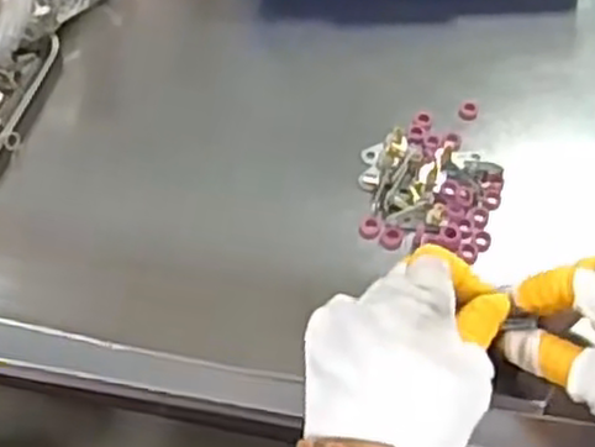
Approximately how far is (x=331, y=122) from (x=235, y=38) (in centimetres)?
10.1

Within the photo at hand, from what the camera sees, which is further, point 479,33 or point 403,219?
point 479,33

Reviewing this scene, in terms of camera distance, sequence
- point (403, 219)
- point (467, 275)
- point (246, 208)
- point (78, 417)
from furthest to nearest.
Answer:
point (78, 417) → point (246, 208) → point (403, 219) → point (467, 275)

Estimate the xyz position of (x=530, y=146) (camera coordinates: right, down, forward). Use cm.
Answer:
(15.7, -5.2, 57.6)

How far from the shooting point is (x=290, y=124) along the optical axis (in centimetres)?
63.6

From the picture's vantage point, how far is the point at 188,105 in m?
0.649

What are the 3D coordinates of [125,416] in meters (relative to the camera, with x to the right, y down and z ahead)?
(-0.243, 0.273, 1.313)

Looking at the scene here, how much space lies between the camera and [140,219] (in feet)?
2.066

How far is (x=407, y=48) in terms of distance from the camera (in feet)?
2.093

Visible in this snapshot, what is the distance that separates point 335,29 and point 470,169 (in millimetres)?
173

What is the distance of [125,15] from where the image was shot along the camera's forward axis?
2.232ft

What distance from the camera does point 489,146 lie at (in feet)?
1.894

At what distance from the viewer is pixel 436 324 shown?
40.3 centimetres

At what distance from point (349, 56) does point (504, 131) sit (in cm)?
13.3

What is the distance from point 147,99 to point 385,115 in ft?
0.577

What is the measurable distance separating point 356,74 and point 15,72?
23.7 cm

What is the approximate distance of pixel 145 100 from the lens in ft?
2.128

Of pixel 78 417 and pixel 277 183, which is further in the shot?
pixel 78 417

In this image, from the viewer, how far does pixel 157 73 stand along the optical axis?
65.2cm

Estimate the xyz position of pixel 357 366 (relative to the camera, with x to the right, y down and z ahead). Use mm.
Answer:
(27, 64, 401)

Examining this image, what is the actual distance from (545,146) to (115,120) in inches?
12.14

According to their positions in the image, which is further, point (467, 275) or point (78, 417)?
point (78, 417)

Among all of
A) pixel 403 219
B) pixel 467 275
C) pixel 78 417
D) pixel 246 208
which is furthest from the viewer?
pixel 78 417
